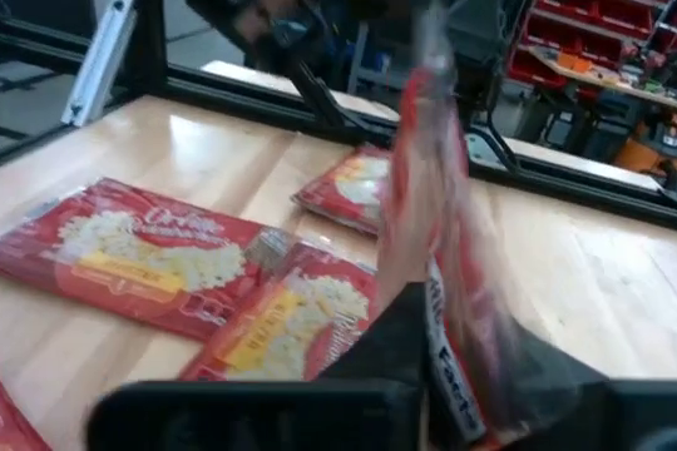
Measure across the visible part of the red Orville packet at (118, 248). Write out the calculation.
True size ~ 14.8 cm
Opposite edges: (27, 221), (253, 289)
Apparent size = sqrt((253 - 27)**2 + (289 - 221)**2) = 236 px
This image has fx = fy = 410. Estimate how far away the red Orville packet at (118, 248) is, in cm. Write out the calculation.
Depth = focal length * true size / apparent size = 410 * 14.8 / 236 = 25.7 cm
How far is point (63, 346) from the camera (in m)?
0.207
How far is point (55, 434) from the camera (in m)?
0.175
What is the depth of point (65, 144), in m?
0.354
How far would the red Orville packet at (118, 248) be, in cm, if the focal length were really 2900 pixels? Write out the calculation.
Depth = focal length * true size / apparent size = 2900 * 14.8 / 236 = 181.9 cm
